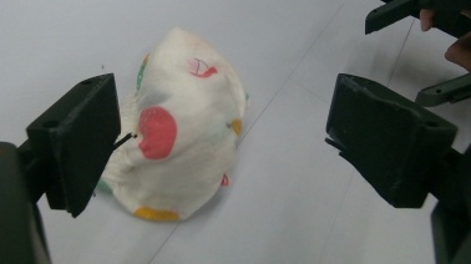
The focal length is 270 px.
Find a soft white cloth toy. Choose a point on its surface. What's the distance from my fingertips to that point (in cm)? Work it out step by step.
Where the fingertips would meet: pixel (218, 102), depth ~ 10.8 cm
Soft white cloth toy: pixel (182, 112), depth ~ 15.5 cm
Ahead = object depth - fingertip depth = 15.5 - 10.8 = 4.7 cm
Right of the fingertips ~ -1.9 cm
Down from the fingertips ~ 0.3 cm
Total distance = sqrt(ahead**2 + right**2 + down**2) = sqrt(4.7**2 + (-1.9)**2 + 0.3**2) = 5.1 cm
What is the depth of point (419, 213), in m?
0.22
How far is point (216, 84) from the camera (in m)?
0.17
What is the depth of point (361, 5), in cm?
38.3
